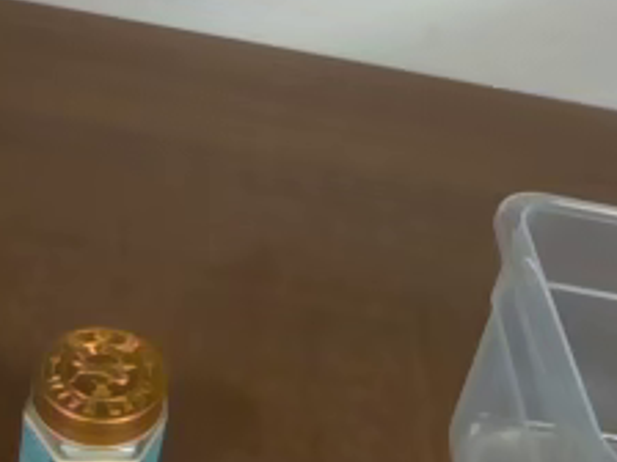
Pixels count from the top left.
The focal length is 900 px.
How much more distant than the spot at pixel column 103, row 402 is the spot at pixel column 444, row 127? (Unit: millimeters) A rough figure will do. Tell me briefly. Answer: 314 millimeters behind.
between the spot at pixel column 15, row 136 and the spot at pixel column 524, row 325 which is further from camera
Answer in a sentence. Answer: The spot at pixel column 15, row 136 lies farther out.
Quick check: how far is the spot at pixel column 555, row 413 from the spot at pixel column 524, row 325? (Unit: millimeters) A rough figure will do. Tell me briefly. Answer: Around 36 millimeters, point to point.
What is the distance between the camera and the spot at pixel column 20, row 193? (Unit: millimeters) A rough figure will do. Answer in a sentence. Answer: The camera is 412 millimeters from the spot at pixel column 20, row 193.
